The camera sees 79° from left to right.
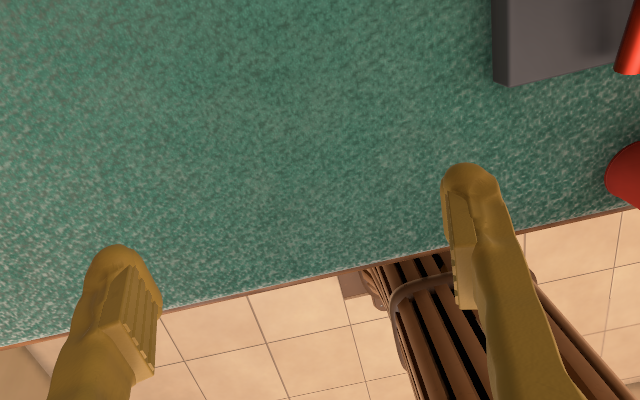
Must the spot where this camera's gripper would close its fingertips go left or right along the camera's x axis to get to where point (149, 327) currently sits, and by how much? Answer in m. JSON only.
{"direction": "left", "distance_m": 0.043}

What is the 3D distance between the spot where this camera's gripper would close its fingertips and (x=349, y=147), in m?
0.233

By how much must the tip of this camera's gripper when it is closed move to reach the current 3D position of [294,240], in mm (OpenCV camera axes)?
(-17, 28, 264)

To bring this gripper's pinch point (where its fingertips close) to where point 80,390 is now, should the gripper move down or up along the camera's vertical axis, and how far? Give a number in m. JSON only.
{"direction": "down", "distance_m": 0.028}

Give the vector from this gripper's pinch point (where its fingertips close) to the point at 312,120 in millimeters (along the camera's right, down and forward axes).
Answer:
(2, -84, 209)

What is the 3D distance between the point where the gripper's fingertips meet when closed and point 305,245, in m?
0.270

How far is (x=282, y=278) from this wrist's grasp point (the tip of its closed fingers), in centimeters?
29.6

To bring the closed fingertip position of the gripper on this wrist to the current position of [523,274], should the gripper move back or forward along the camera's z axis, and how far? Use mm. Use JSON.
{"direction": "back", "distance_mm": 52}

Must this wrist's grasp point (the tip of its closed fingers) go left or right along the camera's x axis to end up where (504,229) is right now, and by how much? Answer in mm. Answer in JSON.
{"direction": "right", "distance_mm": 56}

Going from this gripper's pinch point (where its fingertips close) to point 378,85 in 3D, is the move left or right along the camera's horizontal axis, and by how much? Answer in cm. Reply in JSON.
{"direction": "right", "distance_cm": 5.9}

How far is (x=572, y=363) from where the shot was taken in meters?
0.490

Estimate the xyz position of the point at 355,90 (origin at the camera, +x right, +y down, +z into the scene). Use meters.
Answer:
(0.031, -0.094, 0.334)

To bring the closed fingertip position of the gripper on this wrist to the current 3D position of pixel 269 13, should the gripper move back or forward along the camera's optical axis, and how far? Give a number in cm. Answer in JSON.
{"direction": "forward", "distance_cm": 16.8}

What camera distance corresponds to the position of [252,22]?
1.002ft

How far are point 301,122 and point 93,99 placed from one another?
0.573 ft

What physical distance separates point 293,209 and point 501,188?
0.208 m

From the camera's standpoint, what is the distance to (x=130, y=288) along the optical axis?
11.4 centimetres

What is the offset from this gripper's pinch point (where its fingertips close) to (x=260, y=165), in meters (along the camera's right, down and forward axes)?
(-0.046, -0.045, 0.225)

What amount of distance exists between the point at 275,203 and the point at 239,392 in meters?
1.435

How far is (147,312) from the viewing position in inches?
4.72
